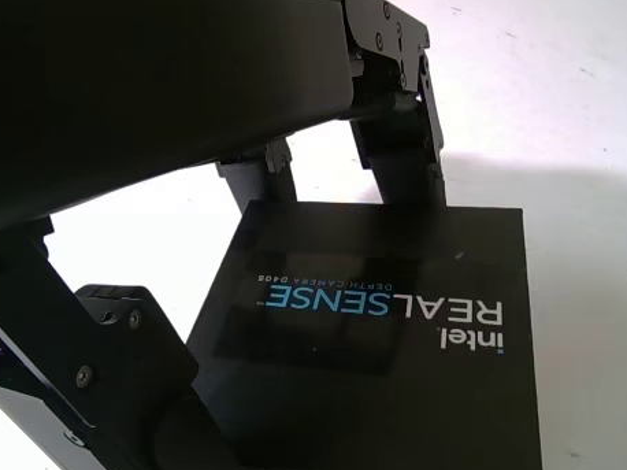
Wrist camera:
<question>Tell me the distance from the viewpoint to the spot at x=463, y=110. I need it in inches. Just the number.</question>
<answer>14.6</answer>
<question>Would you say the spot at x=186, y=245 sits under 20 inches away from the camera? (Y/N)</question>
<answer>Y</answer>
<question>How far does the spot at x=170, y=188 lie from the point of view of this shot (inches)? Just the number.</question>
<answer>11.0</answer>
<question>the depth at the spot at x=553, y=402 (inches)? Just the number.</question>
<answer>9.3</answer>
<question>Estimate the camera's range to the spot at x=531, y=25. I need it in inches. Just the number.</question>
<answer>19.1</answer>
